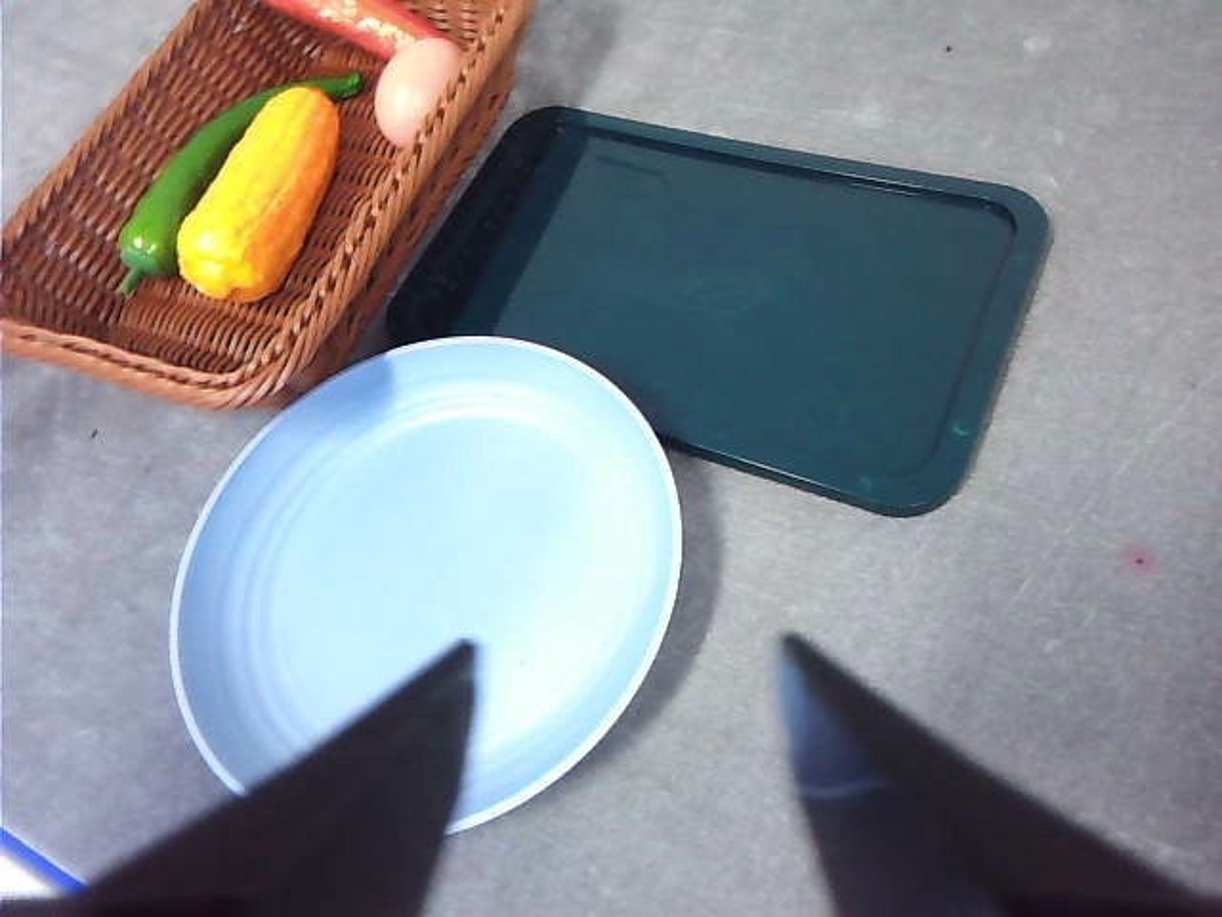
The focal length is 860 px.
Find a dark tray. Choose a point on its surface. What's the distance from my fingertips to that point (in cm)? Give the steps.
Where the fingertips would meet: pixel (633, 662), depth ≈ 12.3 cm
Dark tray: pixel (736, 295), depth ≈ 37.4 cm
Ahead = object depth − fingertip depth = 37.4 − 12.3 = 25.1 cm
Right of the fingertips ≈ 4.7 cm
Down from the fingertips ≈ -10.0 cm
Straight-line distance = √(ahead² + right² + down²) = √(25.1² + 4.7² + (-10.0)²) = 27.4 cm
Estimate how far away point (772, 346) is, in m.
0.358
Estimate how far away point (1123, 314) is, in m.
0.336
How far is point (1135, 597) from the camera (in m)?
0.287
